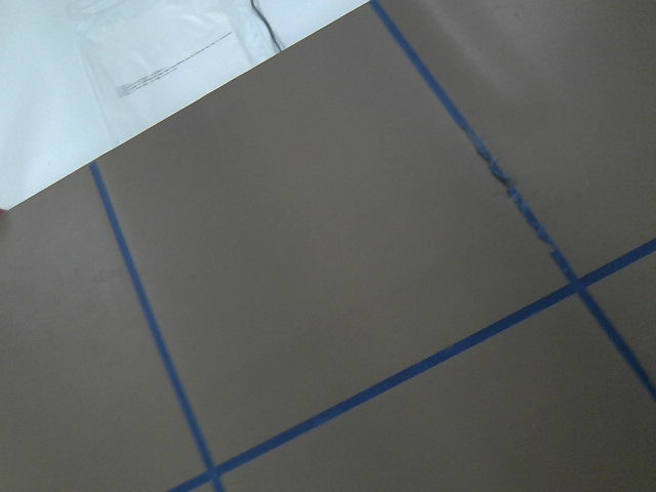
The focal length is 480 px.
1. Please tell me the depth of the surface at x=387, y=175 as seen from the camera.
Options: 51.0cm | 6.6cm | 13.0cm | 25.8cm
51.0cm
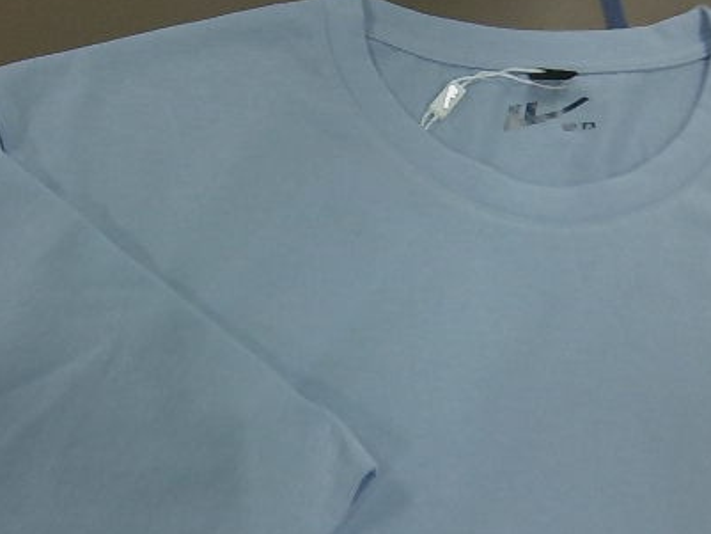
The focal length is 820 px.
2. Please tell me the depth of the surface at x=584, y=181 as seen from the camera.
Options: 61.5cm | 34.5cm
34.5cm
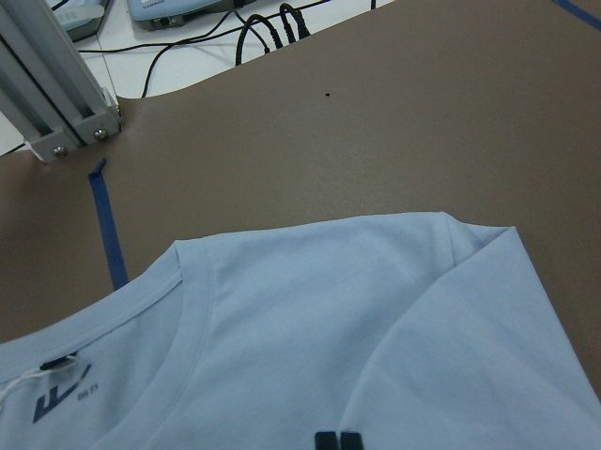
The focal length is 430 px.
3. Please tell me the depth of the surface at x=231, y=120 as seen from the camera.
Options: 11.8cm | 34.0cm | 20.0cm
34.0cm
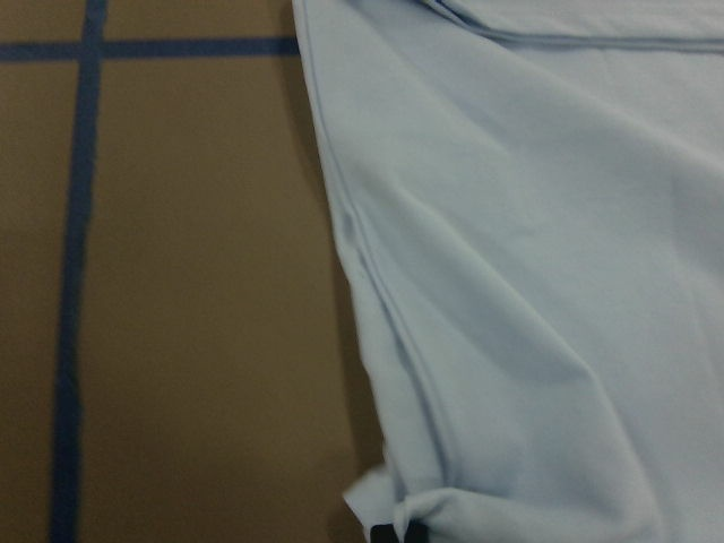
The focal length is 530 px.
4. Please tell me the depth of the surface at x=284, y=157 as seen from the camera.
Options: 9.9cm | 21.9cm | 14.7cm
21.9cm
